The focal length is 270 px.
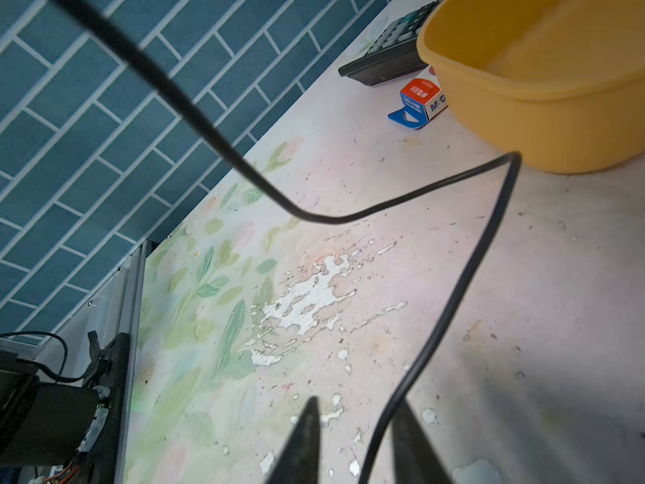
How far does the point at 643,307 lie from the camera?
101 millimetres

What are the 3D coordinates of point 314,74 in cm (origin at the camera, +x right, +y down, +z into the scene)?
(-1.1, -28.7, 51.9)

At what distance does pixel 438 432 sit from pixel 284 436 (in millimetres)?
99

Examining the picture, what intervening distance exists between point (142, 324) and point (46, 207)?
0.25m

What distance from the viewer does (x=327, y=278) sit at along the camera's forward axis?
0.22 meters

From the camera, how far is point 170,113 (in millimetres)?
468

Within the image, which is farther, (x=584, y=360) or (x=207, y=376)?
(x=207, y=376)

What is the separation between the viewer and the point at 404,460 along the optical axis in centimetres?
6.3

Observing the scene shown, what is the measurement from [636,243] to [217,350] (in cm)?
29.9

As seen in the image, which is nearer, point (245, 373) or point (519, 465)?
point (519, 465)

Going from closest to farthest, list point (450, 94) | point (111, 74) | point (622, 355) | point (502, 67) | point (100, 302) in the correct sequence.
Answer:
1. point (622, 355)
2. point (450, 94)
3. point (502, 67)
4. point (111, 74)
5. point (100, 302)

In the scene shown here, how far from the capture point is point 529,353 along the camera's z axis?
0.385 ft

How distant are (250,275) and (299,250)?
63 millimetres

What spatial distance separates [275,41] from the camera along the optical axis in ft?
1.55

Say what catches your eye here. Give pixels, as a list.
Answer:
- cable (466, 275)

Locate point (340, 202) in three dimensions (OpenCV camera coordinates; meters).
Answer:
(0.019, -0.034, 0.260)

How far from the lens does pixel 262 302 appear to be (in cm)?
25.5

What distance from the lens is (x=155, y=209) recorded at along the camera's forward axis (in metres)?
0.53
